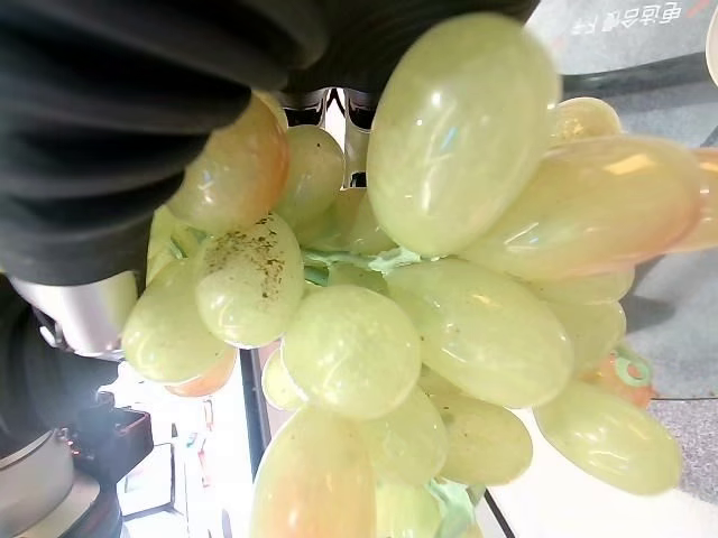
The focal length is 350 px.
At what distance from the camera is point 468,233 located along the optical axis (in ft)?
0.203

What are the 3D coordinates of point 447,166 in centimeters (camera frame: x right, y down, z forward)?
(1.6, -1.9, 5.4)

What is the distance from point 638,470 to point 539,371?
0.114ft

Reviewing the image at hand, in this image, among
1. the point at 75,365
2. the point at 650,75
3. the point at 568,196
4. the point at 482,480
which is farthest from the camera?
the point at 650,75

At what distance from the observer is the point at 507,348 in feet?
0.221

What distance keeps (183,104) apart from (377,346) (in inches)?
1.97

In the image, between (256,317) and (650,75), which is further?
(650,75)

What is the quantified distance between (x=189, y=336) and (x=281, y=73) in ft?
0.177

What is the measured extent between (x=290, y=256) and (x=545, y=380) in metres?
0.055

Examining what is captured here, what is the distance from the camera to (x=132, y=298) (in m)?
0.075

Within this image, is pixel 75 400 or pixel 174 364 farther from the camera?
pixel 75 400

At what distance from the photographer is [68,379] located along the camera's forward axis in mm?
134

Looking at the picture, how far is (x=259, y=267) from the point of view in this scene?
72mm

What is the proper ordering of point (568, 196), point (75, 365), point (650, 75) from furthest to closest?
point (650, 75)
point (75, 365)
point (568, 196)

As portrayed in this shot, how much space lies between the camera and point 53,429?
6.07 inches

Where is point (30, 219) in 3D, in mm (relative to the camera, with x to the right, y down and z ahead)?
(-42, -9, 48)

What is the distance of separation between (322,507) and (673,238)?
0.075 metres

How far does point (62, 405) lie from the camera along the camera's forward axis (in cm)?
13.7

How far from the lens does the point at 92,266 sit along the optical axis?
6.0 cm

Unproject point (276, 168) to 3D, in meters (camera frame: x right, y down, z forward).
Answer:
(-0.014, -0.025, 0.075)

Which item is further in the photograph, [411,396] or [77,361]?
[77,361]

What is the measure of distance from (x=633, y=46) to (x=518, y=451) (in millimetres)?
679

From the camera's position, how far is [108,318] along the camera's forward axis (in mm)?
73
